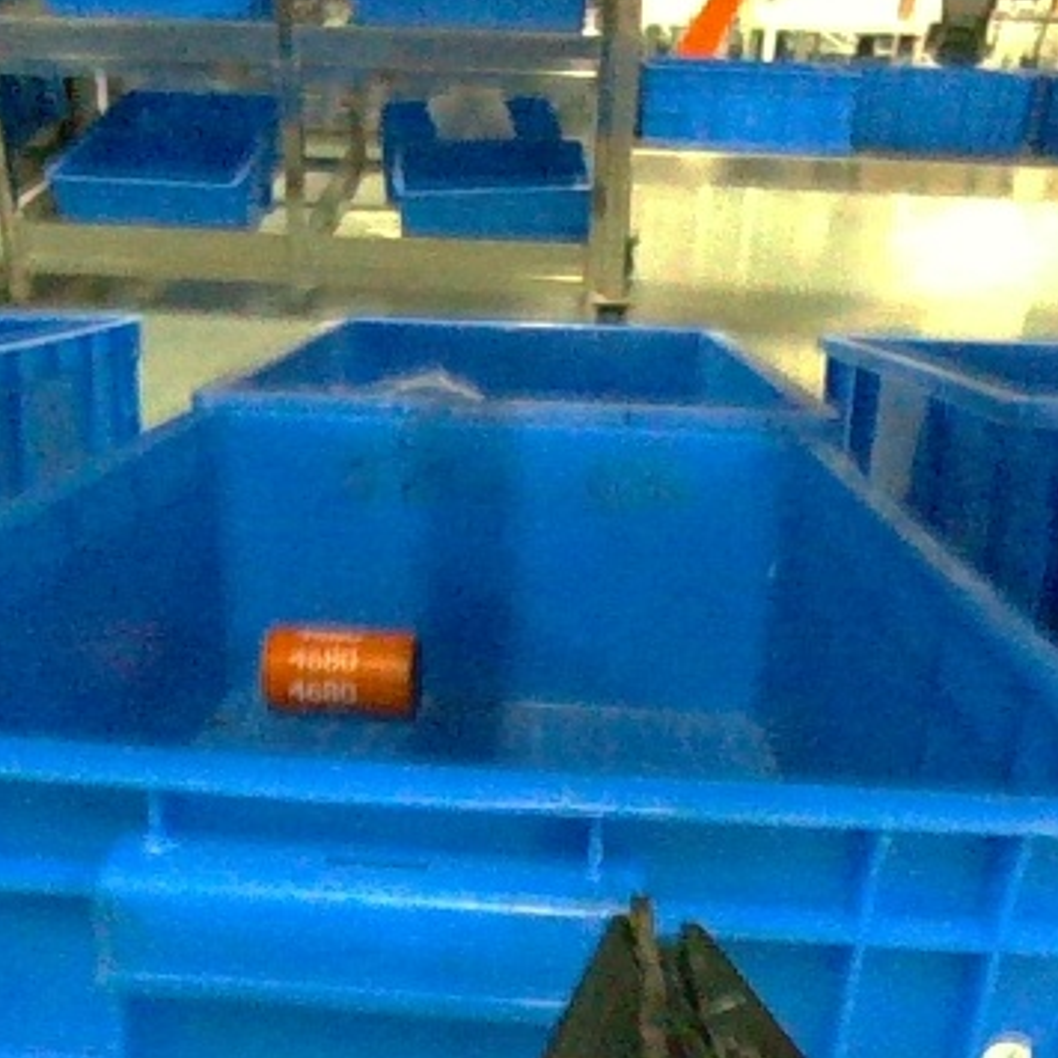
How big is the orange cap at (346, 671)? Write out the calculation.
Physical size ≈ 8.1 cm
Edges: (259, 668), (417, 674)
Size in the image = √((417 - 259)² + (674 - 668)²) = 158 px
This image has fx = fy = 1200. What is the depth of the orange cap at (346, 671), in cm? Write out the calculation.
Distance = focal length · physical size / size in the image = 1200 · 8.1 / 158 = 61.5 cm
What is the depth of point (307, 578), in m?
0.638
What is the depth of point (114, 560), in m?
0.481
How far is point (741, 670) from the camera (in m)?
0.649
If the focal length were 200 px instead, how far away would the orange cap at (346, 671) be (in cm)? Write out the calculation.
Distance = focal length · physical size / size in the image = 200 · 8.1 / 158 = 10.3 cm
